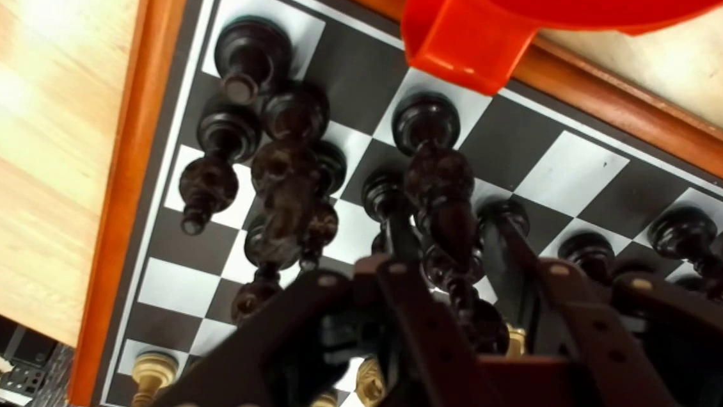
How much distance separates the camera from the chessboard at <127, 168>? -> 23.2 centimeters
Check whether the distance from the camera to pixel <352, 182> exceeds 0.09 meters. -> Yes
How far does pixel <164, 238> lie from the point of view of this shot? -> 25.3 centimeters
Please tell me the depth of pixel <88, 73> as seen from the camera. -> 21.7 centimeters
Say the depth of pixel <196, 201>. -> 16.6 centimeters
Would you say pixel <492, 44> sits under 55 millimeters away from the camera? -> No
